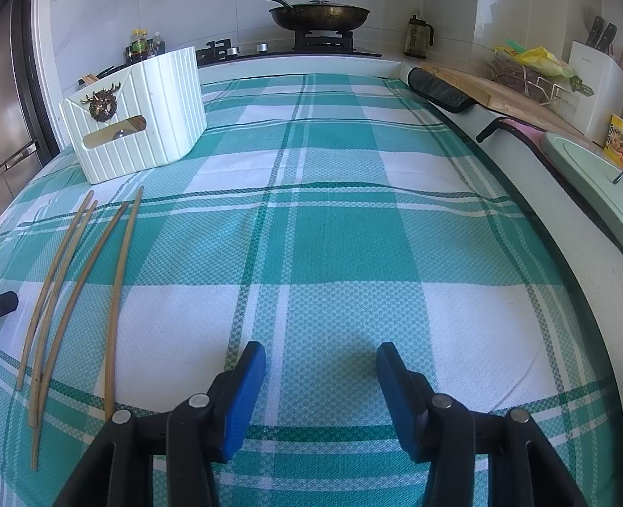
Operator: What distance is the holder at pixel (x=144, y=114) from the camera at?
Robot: Approximately 22.0 centimetres.
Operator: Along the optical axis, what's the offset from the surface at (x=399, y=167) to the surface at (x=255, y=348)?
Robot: Approximately -13.1 centimetres.
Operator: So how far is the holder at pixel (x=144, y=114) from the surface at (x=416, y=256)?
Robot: Approximately 28.6 centimetres.
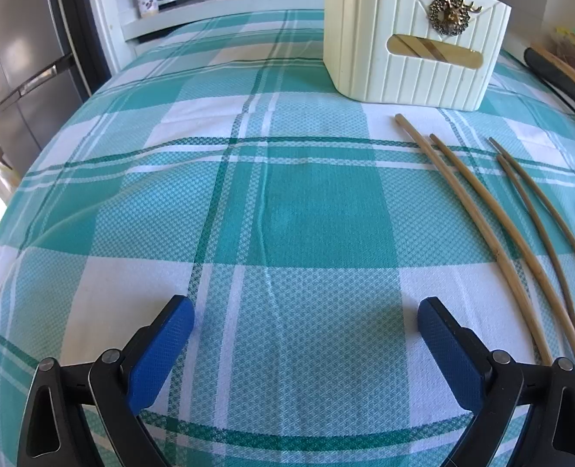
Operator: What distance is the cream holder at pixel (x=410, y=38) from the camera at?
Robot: Approximately 14.9 centimetres.
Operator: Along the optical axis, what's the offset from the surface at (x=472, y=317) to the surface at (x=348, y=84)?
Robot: Approximately 9.8 centimetres.
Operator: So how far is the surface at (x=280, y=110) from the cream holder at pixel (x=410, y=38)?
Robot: Approximately 12.3 centimetres.
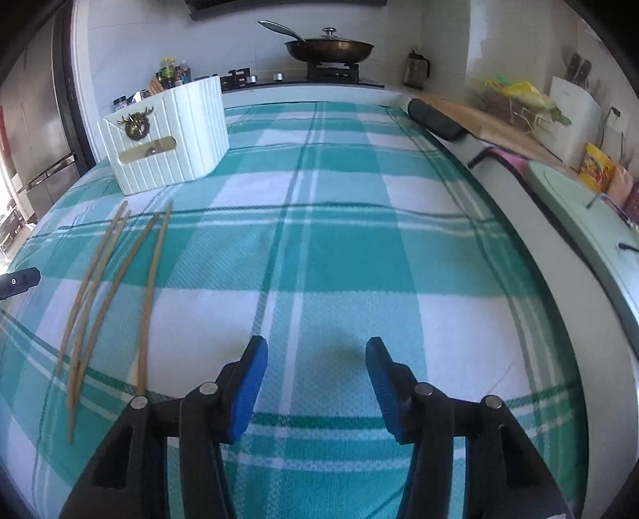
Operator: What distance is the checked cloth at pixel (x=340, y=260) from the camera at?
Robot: Approximately 17.4 centimetres.
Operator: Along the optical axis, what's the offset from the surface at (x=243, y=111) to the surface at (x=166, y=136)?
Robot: Approximately -30.5 centimetres.
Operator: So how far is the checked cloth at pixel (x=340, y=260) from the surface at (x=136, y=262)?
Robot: Approximately 17.6 centimetres.
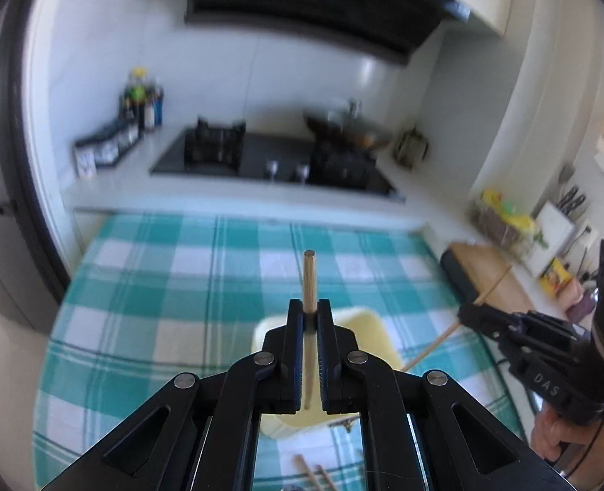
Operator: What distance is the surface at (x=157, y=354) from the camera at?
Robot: Approximately 31.6 centimetres.
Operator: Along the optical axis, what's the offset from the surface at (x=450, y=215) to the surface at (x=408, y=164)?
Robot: Approximately 28.6 centimetres.
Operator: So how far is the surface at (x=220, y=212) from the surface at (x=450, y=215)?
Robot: Approximately 73.8 centimetres.
